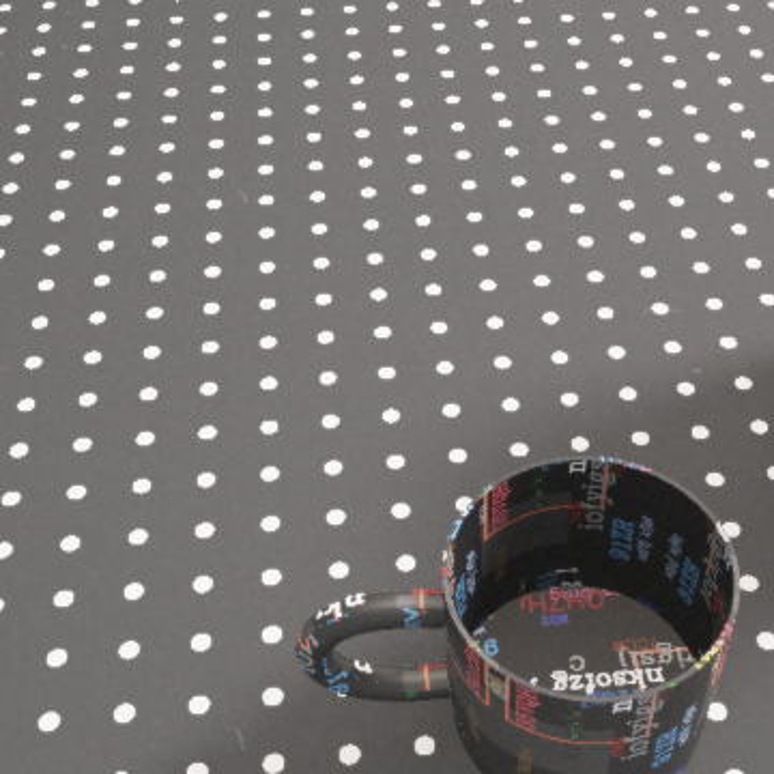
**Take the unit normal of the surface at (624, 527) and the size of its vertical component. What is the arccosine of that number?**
89 deg

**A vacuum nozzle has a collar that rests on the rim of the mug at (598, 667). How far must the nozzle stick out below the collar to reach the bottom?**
5.8cm

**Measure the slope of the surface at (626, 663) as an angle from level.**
0 deg

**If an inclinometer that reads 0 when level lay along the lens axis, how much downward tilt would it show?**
46 deg

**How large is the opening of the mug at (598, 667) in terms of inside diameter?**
7.2cm

